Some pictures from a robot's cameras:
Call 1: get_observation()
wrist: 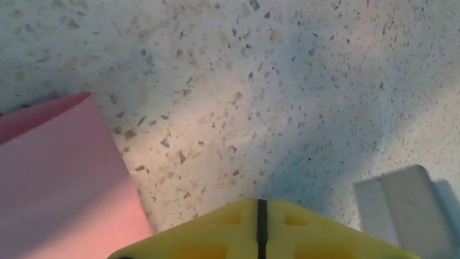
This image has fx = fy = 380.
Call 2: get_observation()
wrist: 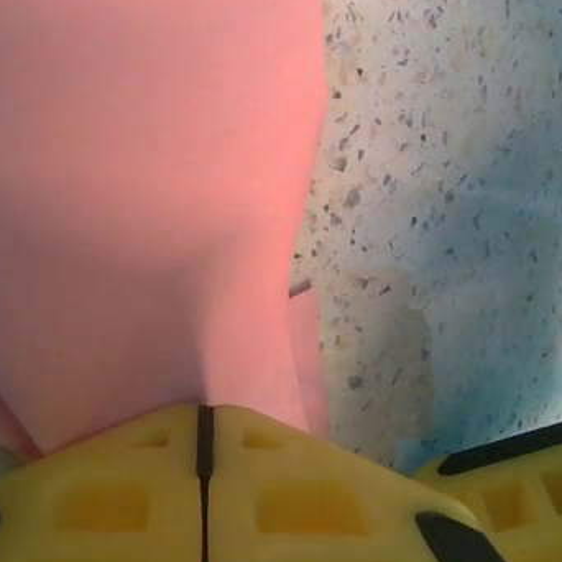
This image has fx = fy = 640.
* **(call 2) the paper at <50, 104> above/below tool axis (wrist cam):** 0.050 m up.
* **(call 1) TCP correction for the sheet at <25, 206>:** 0.057 m left, 0.005 m up.
